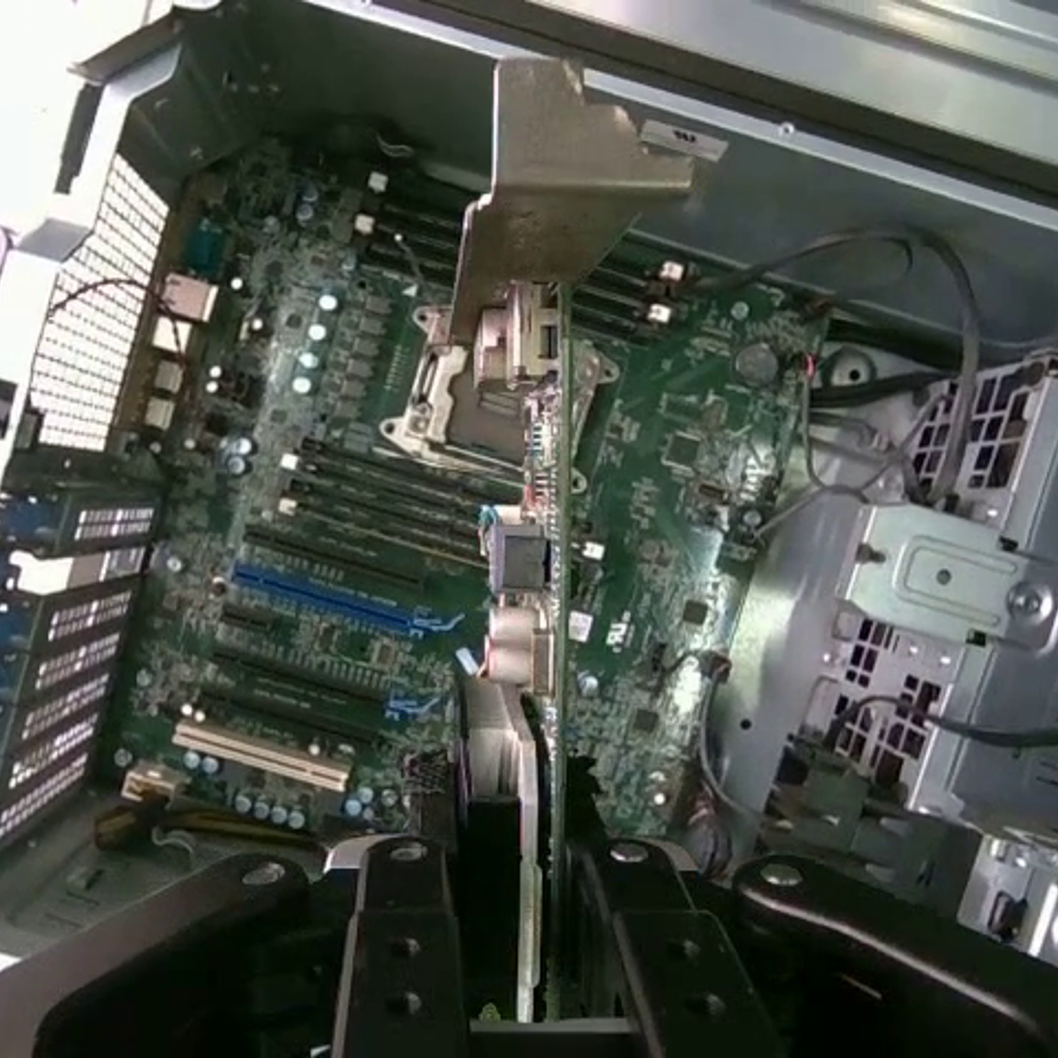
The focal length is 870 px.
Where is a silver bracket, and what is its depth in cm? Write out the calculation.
Pixel: (935, 574)
Endpoints: (857, 552), (1056, 608)
Apparent size = √((1056 - 857)² + (608 - 552)²) = 207 px
Actual size ≈ 8.6 cm
Distance = focal length × actual size / apparent size = 870 × 8.6 / 207 = 36.1 cm
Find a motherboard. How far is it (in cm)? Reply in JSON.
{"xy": [338, 468], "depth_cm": 41.8}
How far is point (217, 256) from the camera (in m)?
0.413
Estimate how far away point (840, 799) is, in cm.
35.4
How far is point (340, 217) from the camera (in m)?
0.414
